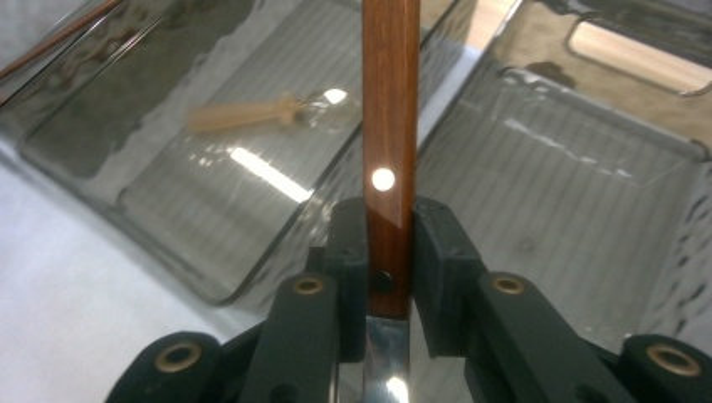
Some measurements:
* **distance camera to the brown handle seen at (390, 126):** 8.1 cm.
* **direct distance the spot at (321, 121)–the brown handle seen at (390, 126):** 20.3 cm.
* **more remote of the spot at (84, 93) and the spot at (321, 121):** The spot at (321, 121).
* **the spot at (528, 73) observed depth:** 27.8 cm.
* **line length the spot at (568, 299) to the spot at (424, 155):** 12.8 cm.
